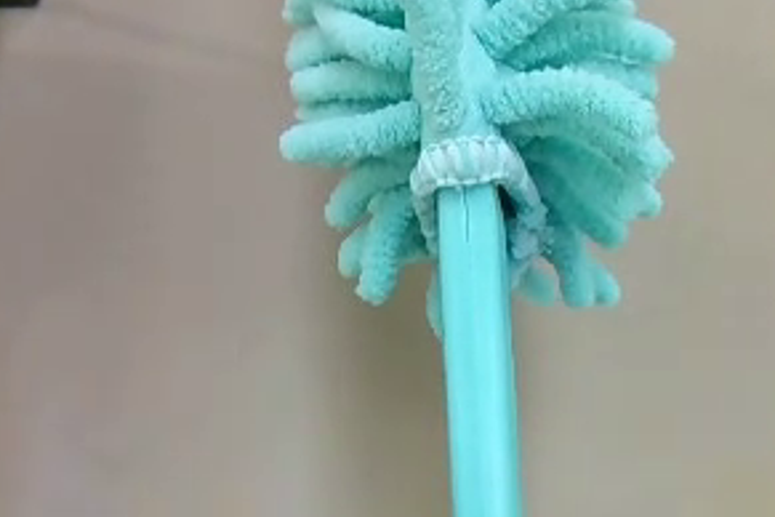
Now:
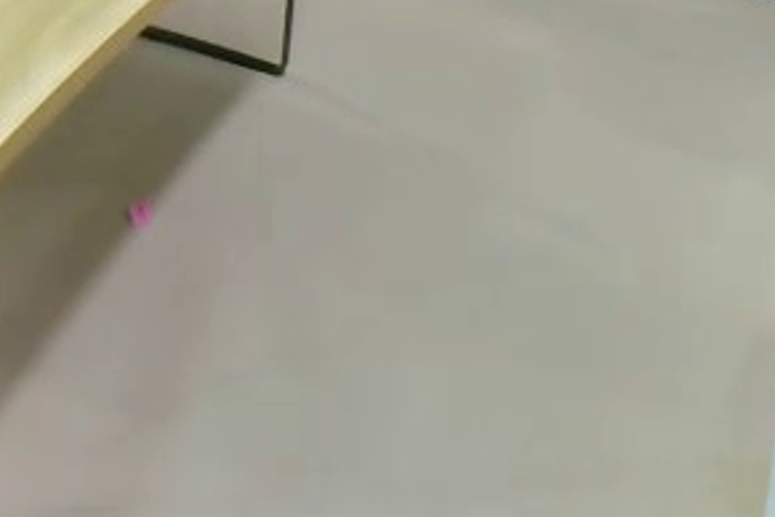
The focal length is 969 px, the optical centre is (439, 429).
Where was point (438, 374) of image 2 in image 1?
[325, 445]
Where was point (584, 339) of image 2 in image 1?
[518, 326]
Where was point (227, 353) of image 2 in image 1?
[47, 492]
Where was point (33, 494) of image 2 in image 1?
out of view
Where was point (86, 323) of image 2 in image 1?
out of view
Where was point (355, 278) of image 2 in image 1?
[187, 318]
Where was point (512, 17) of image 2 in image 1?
out of view
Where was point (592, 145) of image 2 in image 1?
out of view
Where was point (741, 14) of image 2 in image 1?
out of view
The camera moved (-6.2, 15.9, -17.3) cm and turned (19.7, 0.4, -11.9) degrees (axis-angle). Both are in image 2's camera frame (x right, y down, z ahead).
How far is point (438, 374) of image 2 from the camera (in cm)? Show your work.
Match in image 1: (325, 445)
Lens distortion: small
With the camera's turn undone = (325, 445) rotated by (-19.7, -0.4, 11.9) degrees = (273, 764)
Disparity in y = 764 − 374 = 390 px
Pixels from centre = 764 − 429 = 335 px
Depth = (focal length × move down − pixels from centre × move ahead) / disparity = (969 × 15.9 − 335 × (-17.3)) / 390 = (15407.1 − (-5795.5)) / 390 = 21202.6 / 390 = 54.4 cm
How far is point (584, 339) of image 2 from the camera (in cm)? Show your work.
Match in image 1: (518, 326)
Lens distortion: small
With the camera's turn undone = (518, 326) rotated by (-19.7, -0.4, 11.9) degrees = (498, 680)
Disparity in y = 680 − 339 = 341 px
Pixels from centre = 680 − 429 = 251 px
Depth = (focal length × move down − pixels from centre × move ahead) / disparity = (969 × 15.9 − 251 × (-17.3)) / 341 = (15407.1 − (-4342.3)) / 341 = 19749.4 / 341 = 57.9 cm
